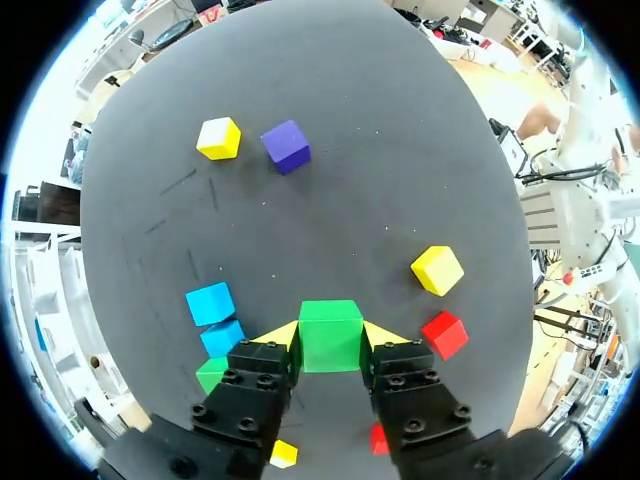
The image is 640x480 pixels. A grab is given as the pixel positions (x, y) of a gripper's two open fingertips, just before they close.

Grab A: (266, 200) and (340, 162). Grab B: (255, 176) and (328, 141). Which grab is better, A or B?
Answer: B

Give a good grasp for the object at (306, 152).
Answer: [[263, 167], [314, 139]]

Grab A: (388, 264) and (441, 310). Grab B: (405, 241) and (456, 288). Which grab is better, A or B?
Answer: B

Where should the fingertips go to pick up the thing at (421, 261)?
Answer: [[430, 310], [431, 226]]

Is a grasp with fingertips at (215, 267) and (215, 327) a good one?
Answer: No

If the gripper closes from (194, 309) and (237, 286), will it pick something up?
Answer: Yes

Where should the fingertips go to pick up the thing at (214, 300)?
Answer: [[185, 302], [247, 287]]

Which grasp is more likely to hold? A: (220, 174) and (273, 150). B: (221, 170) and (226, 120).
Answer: B

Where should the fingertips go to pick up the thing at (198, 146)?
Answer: [[220, 173], [233, 117]]

